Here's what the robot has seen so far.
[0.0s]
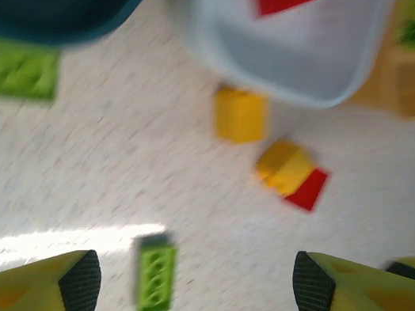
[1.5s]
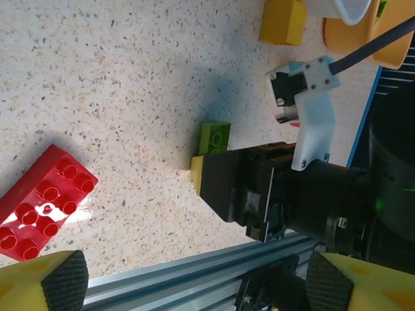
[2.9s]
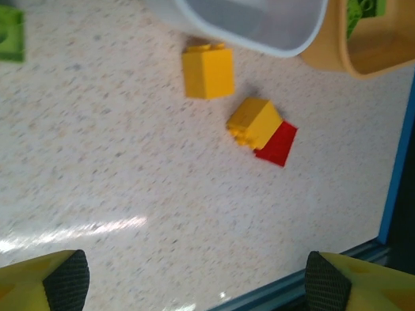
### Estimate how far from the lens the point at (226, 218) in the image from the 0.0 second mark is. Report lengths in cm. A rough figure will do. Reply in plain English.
The point at (226, 218) in the image from the 0.0 second mark sits about 30cm away.

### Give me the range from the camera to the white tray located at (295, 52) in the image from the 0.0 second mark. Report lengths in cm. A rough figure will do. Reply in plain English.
The white tray located at (295, 52) in the image from the 0.0 second mark sits about 29cm away.

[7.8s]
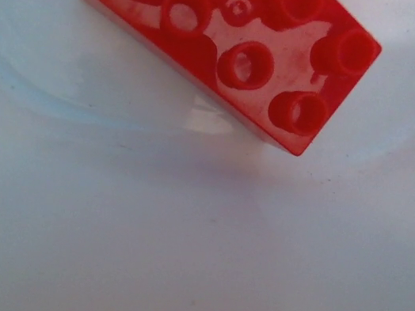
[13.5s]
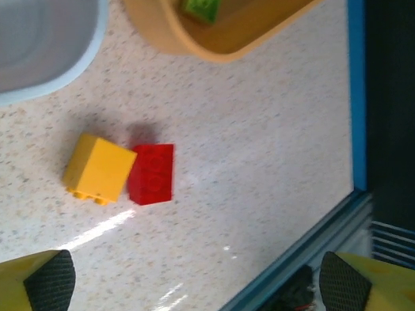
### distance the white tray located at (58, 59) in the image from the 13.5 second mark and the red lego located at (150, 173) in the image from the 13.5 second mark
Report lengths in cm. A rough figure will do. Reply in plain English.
It comes to 11cm.

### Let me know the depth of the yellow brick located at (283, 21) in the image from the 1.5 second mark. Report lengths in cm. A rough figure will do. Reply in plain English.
Looks like 30cm.

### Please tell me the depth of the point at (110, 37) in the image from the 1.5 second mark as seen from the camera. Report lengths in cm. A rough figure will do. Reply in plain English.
That's 19cm.

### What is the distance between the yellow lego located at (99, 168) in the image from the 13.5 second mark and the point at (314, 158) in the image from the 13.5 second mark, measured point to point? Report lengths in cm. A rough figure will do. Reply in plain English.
Around 32cm, point to point.

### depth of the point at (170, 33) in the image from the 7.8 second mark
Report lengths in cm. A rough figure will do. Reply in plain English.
It's about 6cm away.

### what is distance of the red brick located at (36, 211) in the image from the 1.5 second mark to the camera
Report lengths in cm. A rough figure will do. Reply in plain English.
Around 17cm.

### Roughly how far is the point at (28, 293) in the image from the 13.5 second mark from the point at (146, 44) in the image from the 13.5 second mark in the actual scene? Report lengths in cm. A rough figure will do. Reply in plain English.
About 22cm apart.

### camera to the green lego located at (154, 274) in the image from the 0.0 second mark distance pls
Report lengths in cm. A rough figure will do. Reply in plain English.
Somewhere near 26cm.

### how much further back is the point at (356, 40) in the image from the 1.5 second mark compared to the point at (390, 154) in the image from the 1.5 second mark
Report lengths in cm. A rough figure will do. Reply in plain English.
Estimated 27cm.

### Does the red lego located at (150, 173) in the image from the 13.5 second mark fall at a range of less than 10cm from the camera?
nope

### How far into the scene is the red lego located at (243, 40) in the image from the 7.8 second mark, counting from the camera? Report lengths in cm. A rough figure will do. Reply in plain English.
6cm or so.

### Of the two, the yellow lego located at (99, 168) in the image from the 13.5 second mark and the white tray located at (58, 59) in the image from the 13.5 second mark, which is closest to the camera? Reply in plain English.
It looks like the white tray is nearer.

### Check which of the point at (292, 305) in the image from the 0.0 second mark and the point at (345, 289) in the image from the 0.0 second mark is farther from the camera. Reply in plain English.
The farther one is the point at (292, 305) in the image from the 0.0 second mark.

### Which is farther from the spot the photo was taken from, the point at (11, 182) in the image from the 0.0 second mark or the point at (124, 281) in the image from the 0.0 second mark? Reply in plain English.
The point at (124, 281) in the image from the 0.0 second mark is further away.

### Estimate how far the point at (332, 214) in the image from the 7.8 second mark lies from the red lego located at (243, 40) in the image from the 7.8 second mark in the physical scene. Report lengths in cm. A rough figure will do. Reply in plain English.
7cm or so.

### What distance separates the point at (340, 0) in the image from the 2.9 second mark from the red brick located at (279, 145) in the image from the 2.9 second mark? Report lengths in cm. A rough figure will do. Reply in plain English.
Approximately 15cm.

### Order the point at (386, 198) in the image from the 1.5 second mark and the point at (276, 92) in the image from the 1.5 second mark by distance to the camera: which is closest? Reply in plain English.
The point at (386, 198) in the image from the 1.5 second mark is in front.

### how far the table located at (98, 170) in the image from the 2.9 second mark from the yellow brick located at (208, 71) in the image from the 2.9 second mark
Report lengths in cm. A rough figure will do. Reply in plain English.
12cm

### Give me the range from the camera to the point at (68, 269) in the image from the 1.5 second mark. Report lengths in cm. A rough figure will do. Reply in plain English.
Estimated at 8cm.

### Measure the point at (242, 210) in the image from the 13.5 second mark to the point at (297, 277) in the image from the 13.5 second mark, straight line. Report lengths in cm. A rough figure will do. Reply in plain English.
My estimate is 17cm.

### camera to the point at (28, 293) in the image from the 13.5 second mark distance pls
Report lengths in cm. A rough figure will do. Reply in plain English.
7cm, roughly.

